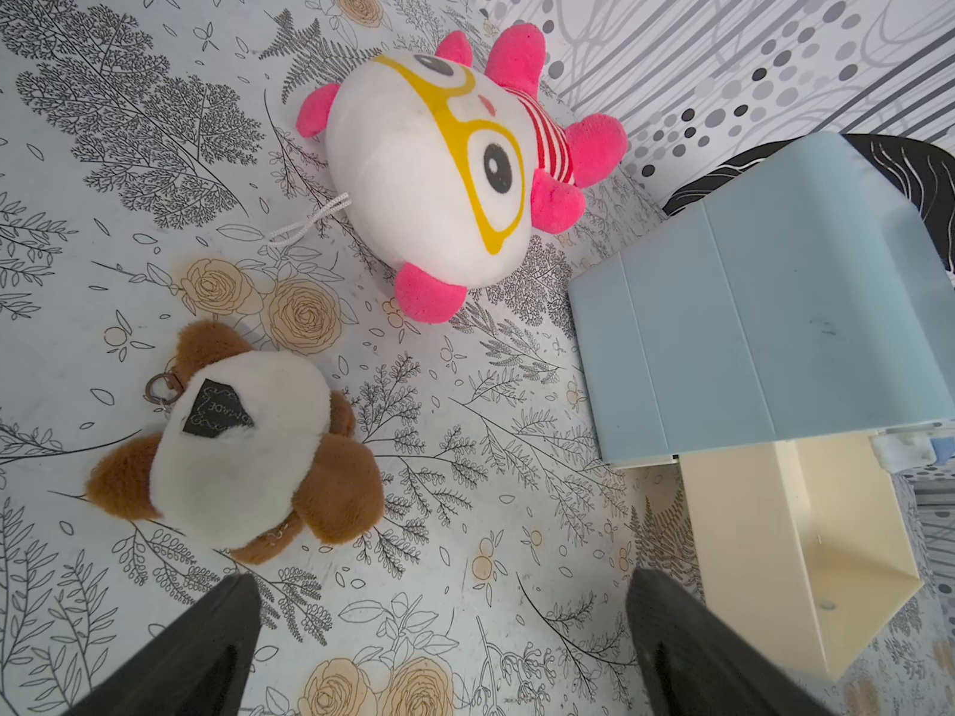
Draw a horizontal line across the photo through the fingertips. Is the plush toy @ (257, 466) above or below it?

Above.

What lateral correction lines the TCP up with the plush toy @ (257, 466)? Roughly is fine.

Left: 6 cm.

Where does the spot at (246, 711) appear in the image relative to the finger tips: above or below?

Below.

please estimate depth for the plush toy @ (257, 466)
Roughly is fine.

14 cm.

